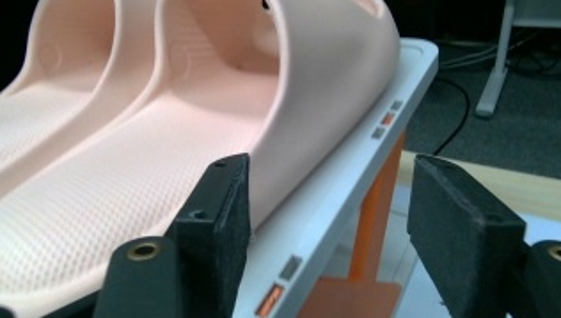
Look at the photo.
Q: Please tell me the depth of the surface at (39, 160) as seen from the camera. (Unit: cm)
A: 17.8 centimeters.
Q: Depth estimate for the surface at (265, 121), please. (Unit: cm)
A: 14.5 centimeters.
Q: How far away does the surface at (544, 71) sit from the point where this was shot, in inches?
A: 68.7 inches.
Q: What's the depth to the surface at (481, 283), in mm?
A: 70 millimeters.
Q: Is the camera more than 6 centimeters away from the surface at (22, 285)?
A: Yep.
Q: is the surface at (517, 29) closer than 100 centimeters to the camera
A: Nope.
